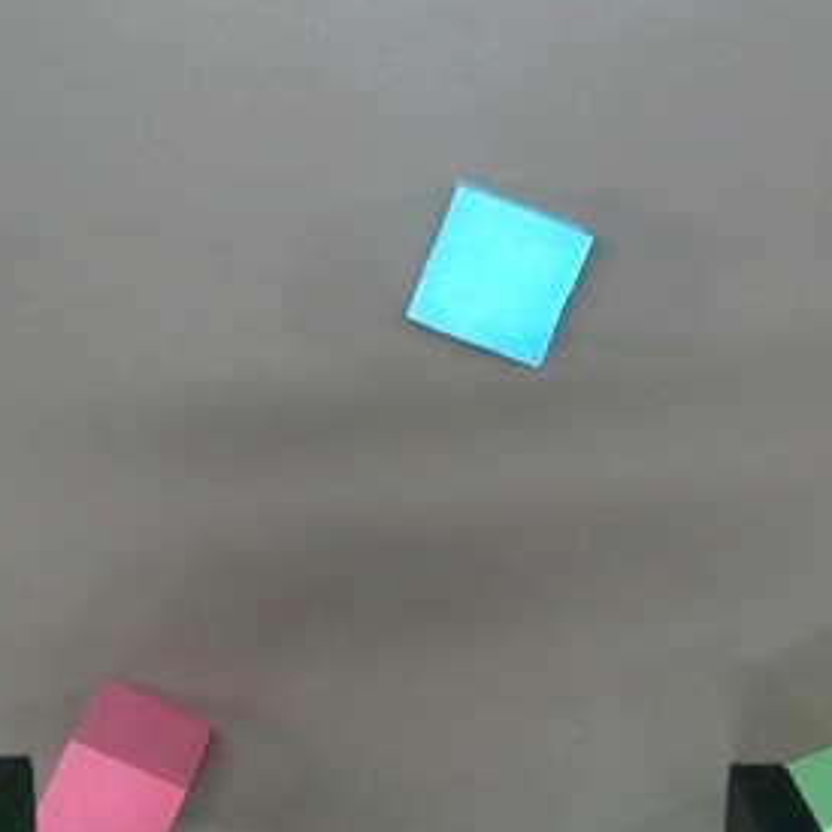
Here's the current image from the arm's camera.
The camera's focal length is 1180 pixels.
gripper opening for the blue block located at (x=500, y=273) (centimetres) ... 6
